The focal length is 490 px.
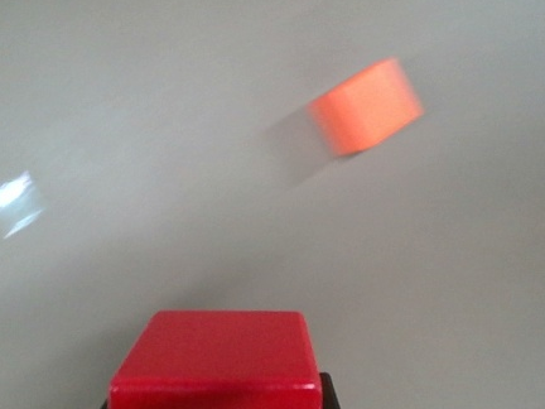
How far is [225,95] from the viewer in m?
0.371

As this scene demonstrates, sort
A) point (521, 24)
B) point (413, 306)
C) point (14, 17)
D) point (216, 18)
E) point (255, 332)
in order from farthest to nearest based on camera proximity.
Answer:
point (521, 24) > point (413, 306) > point (216, 18) > point (14, 17) > point (255, 332)

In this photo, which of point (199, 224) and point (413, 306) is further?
point (413, 306)

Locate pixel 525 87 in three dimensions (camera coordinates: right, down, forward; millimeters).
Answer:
(233, -108, 458)

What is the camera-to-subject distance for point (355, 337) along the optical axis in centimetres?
40.5

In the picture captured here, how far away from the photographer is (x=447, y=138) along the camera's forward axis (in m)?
0.432

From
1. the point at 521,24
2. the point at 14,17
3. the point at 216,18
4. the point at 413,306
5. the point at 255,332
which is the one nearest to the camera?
the point at 255,332

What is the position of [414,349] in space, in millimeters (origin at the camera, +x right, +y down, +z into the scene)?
(122, 125, 422)

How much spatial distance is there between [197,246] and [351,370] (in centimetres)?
16.5

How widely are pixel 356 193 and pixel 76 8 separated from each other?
25.2 cm

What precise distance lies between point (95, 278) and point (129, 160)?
0.286ft

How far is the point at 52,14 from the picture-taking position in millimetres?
333

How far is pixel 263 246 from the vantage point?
38.0cm

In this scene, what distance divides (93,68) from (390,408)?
359mm

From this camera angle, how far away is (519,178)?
0.456 metres

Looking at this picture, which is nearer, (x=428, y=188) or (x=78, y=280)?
(x=78, y=280)

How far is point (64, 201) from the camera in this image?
0.336 metres

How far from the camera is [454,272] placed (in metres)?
0.435

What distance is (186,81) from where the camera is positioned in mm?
362

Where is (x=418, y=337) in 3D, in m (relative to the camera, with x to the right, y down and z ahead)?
(0.125, 0.115, 0.423)

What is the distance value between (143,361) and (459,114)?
0.391 meters

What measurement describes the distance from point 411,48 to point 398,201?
131mm

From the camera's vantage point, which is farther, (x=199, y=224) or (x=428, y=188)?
(x=428, y=188)
